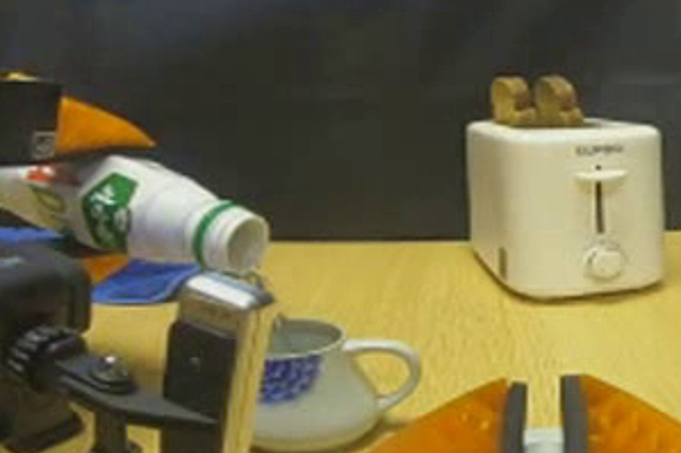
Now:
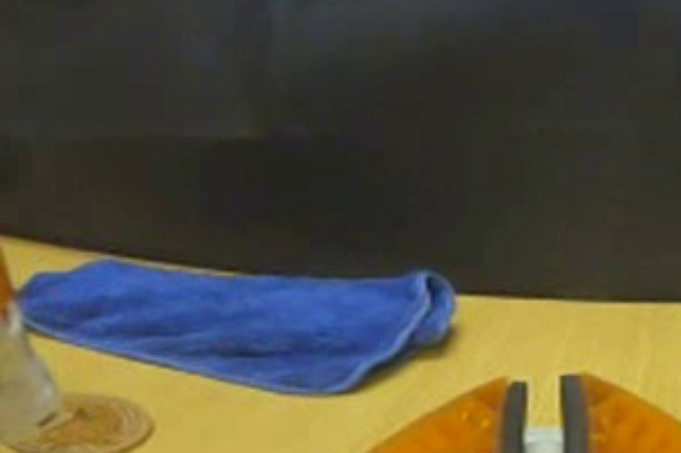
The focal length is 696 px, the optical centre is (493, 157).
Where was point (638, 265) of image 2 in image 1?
[393, 208]
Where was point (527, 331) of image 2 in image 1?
[300, 262]
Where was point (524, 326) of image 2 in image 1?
[298, 259]
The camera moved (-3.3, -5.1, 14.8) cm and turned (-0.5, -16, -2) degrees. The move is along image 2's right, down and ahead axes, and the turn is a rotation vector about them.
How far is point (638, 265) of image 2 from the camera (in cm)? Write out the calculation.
Same point in image 1: (393, 208)
Lens distortion: too large to triangulate
Depth ≈ 58.8 cm
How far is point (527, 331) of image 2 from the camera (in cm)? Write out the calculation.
Same point in image 1: (300, 262)
Lens distortion: too large to triangulate
Depth ≈ 54.7 cm
